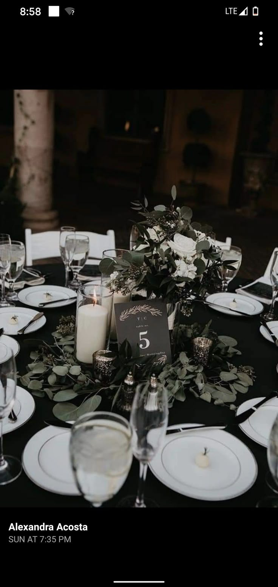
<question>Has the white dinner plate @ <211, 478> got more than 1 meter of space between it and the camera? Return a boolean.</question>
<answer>true</answer>
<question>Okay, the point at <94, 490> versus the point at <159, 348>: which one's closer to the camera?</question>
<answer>the point at <94, 490></answer>
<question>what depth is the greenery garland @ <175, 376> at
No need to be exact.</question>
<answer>around 2.0 meters</answer>
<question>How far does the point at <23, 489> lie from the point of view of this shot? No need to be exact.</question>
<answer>around 1.6 meters</answer>
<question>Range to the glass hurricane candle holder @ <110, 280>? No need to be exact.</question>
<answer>around 2.1 meters</answer>
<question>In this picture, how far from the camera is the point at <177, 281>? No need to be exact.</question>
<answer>around 1.9 meters</answer>
